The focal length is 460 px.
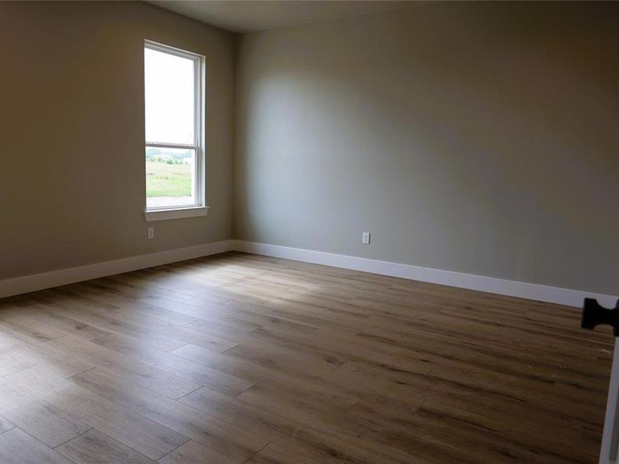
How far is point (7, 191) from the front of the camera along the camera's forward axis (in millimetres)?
3619

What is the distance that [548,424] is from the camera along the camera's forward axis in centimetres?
214

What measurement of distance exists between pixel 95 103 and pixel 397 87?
292 cm

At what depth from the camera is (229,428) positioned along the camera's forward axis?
1992 millimetres

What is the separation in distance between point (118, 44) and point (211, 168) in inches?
67.8

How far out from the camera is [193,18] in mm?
5013

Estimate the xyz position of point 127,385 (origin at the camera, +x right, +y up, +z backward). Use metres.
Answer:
(-0.93, -0.79, -2.33)

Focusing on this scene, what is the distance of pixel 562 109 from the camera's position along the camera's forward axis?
395cm

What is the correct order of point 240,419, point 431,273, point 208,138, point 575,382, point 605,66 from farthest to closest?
point 208,138, point 431,273, point 605,66, point 575,382, point 240,419

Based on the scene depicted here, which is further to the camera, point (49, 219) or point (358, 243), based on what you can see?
point (358, 243)

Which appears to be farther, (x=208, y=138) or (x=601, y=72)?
(x=208, y=138)

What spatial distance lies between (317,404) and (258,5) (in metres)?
3.89

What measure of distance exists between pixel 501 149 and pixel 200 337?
10.2ft

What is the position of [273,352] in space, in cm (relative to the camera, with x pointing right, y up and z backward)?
(-22, -74, -280)

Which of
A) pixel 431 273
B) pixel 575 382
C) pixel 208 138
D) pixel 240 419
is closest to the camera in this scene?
pixel 240 419

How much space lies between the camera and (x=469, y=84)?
4.31 meters

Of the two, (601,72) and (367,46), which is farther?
(367,46)

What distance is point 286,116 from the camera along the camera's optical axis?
5410 millimetres

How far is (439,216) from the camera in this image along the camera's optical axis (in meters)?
4.57

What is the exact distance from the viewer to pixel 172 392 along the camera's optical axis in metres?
2.28

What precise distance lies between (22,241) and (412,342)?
3.22 m

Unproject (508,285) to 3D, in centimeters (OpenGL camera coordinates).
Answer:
(185, -50, -429)

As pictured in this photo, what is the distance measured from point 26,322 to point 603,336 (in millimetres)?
4102
